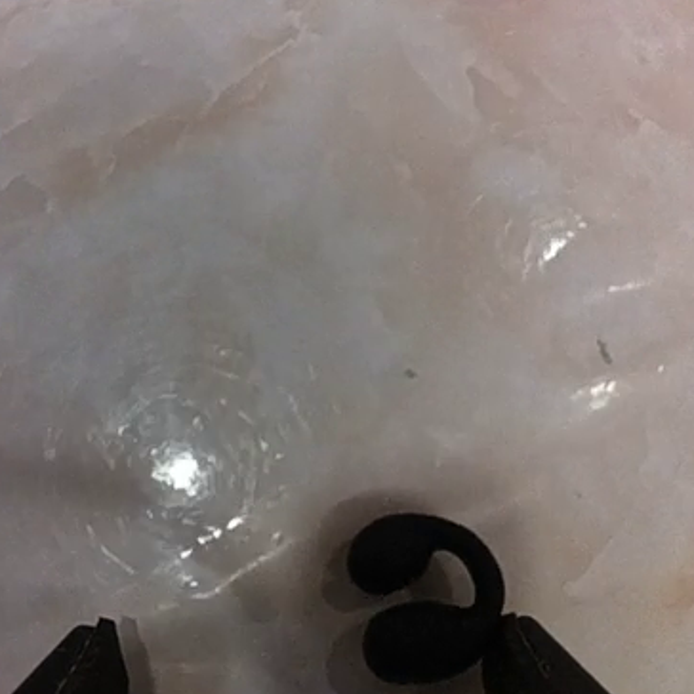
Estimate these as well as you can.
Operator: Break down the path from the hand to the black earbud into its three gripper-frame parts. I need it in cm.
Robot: right: 1.8 centimetres; up: 0.1 centimetres; forward: 0.1 centimetres
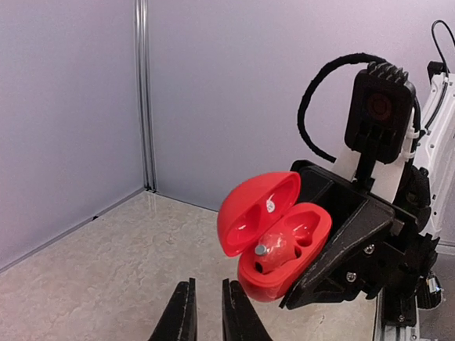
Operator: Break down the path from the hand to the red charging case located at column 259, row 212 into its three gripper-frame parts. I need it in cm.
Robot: right: 2.0 centimetres; up: 2.1 centimetres; forward: 2.2 centimetres
